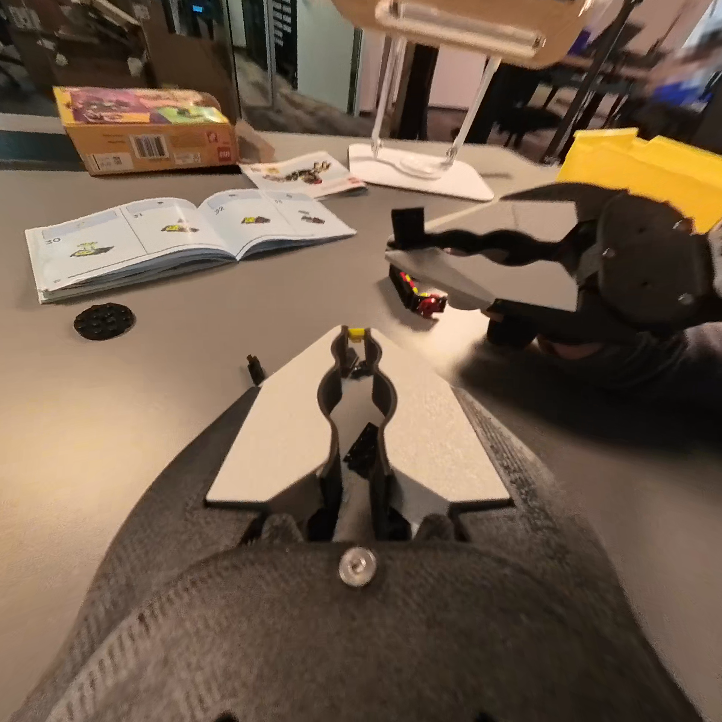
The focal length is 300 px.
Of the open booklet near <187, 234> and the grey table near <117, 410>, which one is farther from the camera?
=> open booklet
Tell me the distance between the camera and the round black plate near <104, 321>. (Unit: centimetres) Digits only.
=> 20.2
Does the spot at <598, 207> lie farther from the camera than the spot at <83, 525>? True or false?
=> true
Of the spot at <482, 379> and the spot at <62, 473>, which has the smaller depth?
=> spot at <62, 473>
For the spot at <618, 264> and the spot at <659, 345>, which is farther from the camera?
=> spot at <659, 345>
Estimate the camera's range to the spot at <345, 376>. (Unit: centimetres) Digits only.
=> 20.7
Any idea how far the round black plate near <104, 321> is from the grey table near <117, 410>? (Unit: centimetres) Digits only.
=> 7.3
